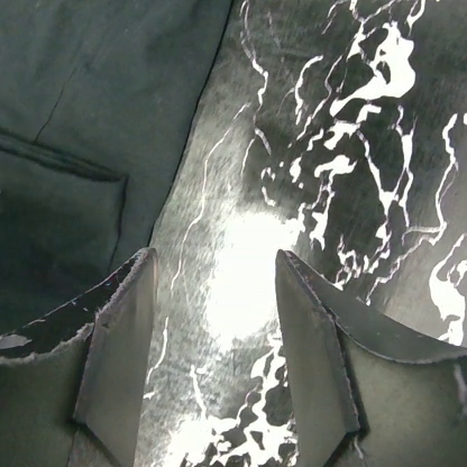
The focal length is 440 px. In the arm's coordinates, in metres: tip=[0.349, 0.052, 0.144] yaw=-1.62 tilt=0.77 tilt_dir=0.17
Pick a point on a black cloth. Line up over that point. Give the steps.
Black cloth: pixel (34, 63)
Where the gripper would land: (260, 207)
Gap right in the picture ≈ -0.154 m
Gap up in the picture ≈ 0.096 m
Picture right, in the arm's axes = (cos(yaw), sin(yaw)) = (cos(-1.62), sin(-1.62)) = (-0.049, -0.999)
Picture up, in the arm's axes = (-sin(yaw), cos(yaw)) = (0.999, -0.049)
Move = gap right × picture right + gap up × picture up = -0.154 × (-0.049, -0.999) + 0.096 × (0.999, -0.049) = (0.103, 0.149) m
Target = tip + move = (0.349, 0.052) + (0.103, 0.149) = (0.452, 0.201) m
Distance to move = √(0.103² + 0.149²) = 0.181 m
Lined up to begin with (within 0.02 m)? 0.181 ≥ 0.02, so no
